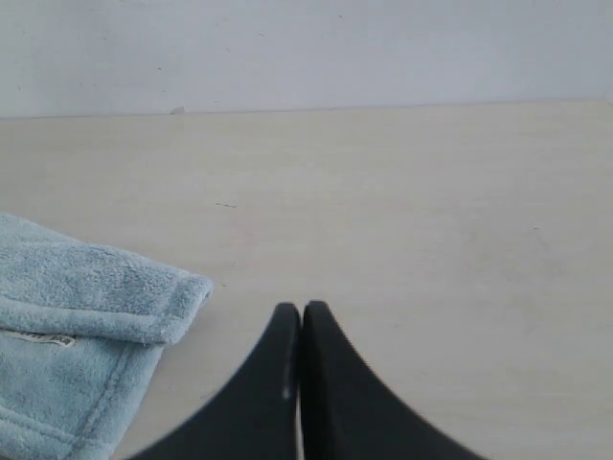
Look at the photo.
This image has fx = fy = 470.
**Question:** What is the projected distance from the fingertips to the label located at column 64, row 340 along the approach direction?
**Answer:** 17.2 centimeters

**Question:** Along the gripper's pointing direction, would the towel located at column 92, row 311 lie beyond a 11 centimeters advance?
**Answer:** Yes

**Question:** Relative to my fingertips, how far to the side is the towel located at column 92, row 311?
**Answer:** 14.5 centimeters left

**Question:** Identify whether the label located at column 64, row 340 is left or right of the gripper in the image.
**Answer:** Left

**Question:** Is it an upward or downward move in the gripper's image to point at the label located at column 64, row 340?
**Answer:** Down

